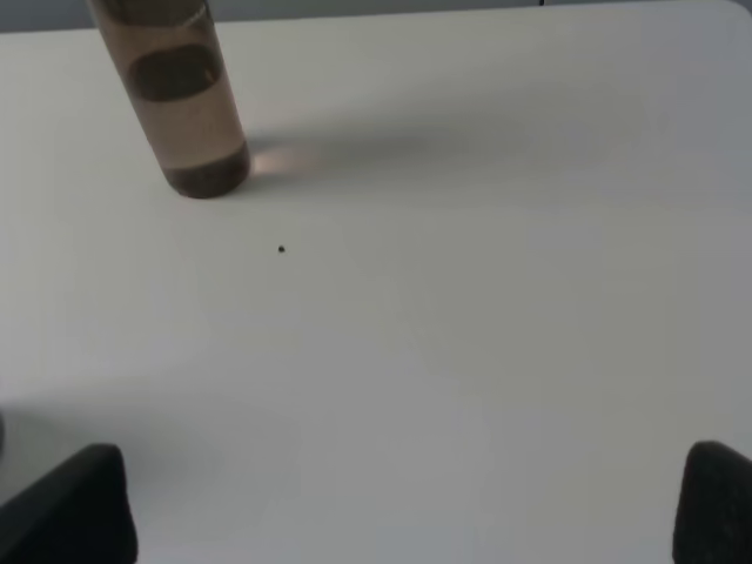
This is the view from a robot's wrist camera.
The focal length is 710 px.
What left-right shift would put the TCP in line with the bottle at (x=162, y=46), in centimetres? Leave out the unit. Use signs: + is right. -11.6
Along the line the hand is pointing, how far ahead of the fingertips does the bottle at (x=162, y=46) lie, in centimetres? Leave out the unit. 34.0
